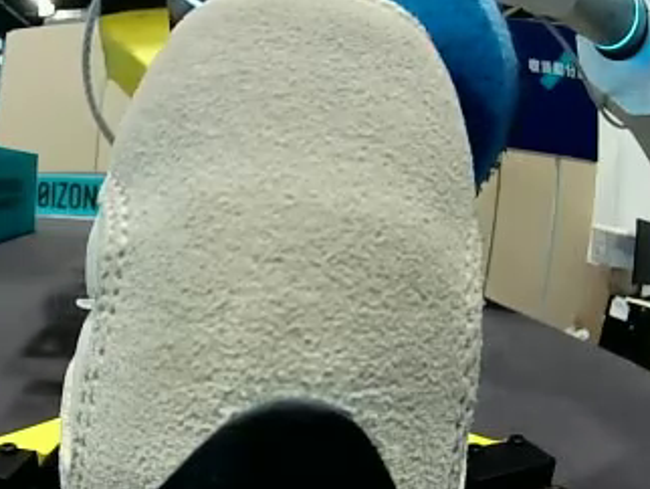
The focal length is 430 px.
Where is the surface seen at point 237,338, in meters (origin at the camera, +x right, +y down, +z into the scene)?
(-0.011, 0.012, 0.054)

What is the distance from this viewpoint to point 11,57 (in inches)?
77.85

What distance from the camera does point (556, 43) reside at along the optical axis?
1646mm

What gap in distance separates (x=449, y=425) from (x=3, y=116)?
292.2 cm

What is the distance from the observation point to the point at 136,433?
5.0cm

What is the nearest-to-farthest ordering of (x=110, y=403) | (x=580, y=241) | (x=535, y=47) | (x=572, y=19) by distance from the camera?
1. (x=110, y=403)
2. (x=572, y=19)
3. (x=535, y=47)
4. (x=580, y=241)

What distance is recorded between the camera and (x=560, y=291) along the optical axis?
2.561 metres

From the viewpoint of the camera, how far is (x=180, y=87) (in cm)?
6.0

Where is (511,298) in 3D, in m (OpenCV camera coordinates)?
(1.204, 0.325, 2.532)

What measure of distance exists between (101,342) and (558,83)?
83.38 inches

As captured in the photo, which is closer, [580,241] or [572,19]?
[572,19]

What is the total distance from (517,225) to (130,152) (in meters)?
2.710

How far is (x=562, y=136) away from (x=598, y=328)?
154.4 centimetres

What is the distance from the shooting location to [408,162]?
65 millimetres

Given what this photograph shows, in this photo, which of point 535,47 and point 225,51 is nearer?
point 225,51

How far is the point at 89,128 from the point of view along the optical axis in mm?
2143

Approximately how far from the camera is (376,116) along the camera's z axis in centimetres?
6.4

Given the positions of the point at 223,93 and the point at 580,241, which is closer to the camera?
the point at 223,93

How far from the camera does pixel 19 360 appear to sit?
0.175 m

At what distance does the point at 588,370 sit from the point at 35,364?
0.372 meters

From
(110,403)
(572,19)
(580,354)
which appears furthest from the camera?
(572,19)

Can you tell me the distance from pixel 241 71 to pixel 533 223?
2.770m

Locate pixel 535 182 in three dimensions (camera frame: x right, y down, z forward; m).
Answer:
(1.345, -0.384, 2.444)
